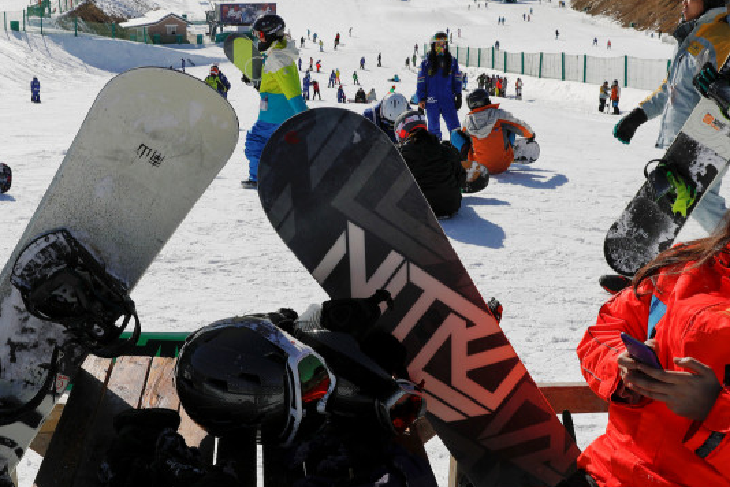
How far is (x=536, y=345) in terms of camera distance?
176 inches

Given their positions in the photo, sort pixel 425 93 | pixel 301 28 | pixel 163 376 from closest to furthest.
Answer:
pixel 163 376 → pixel 425 93 → pixel 301 28

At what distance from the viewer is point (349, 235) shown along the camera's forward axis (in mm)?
2942

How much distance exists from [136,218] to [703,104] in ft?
12.6

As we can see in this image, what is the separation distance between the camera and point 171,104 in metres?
2.69

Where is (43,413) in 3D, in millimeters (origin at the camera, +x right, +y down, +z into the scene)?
(-1023, 541, 2387)

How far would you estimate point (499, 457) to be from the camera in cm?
262

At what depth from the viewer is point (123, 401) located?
7.95ft

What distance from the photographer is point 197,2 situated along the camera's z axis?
45.6m

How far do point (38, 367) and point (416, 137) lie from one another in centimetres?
449

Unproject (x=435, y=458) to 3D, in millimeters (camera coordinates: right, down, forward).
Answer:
(287, 911, 3398)

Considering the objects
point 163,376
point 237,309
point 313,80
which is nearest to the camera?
point 163,376

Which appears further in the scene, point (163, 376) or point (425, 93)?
point (425, 93)

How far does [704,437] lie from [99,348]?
65.9 inches

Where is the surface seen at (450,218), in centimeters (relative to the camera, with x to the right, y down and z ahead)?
(72, -23, 687)

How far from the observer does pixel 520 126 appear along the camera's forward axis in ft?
30.0

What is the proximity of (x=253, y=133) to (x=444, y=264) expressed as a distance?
15.9 feet

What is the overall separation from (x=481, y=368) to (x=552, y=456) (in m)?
0.35

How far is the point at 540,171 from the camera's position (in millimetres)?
9052

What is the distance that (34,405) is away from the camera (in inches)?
91.5

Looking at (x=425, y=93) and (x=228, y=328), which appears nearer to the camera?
(x=228, y=328)

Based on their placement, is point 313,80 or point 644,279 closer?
point 644,279

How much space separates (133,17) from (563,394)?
4222 centimetres
